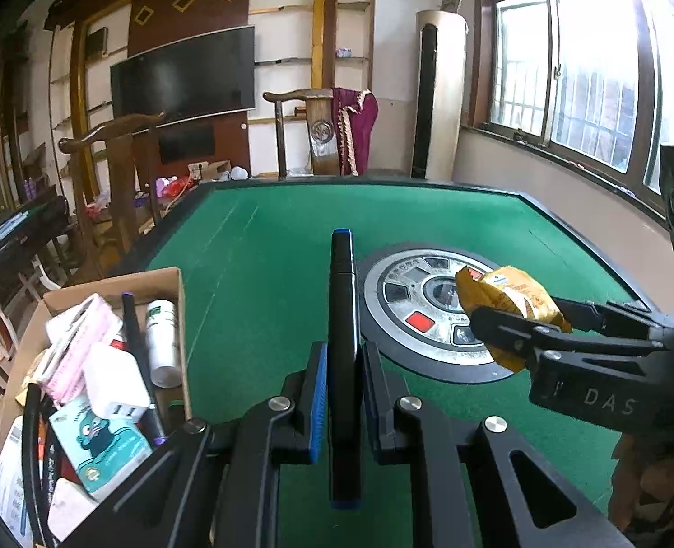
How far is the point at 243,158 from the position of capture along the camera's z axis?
78.18 inches

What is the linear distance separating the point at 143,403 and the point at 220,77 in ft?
7.047

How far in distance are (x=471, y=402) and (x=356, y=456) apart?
0.453ft

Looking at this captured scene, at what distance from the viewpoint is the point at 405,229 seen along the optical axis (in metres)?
0.422

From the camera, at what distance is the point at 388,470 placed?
0.472ft

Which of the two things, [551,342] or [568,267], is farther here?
[568,267]

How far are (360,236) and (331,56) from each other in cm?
191.3

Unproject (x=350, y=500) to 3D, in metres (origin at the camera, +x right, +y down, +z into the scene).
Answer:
(0.004, 0.083, 0.076)

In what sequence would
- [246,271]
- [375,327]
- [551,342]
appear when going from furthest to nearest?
[246,271] → [375,327] → [551,342]

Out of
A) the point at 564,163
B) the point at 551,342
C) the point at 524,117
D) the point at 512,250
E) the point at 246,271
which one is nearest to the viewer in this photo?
the point at 551,342

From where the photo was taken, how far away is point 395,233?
0.408 meters

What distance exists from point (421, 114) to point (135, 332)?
1977 millimetres

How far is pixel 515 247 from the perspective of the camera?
1.277 feet

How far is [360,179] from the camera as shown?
62.8cm

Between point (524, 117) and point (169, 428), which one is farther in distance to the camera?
point (524, 117)

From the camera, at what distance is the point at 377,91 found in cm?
178.4

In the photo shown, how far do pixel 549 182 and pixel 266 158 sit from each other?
1986mm

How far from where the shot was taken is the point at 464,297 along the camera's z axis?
0.141 metres

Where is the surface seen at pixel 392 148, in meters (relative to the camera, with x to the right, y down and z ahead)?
(0.448, -1.034, 2.091)

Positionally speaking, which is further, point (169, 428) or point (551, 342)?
point (169, 428)

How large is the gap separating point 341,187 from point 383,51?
5.879 feet

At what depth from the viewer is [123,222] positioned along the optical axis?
2.234ft

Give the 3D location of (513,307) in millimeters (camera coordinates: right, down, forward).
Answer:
(88, 17, 118)
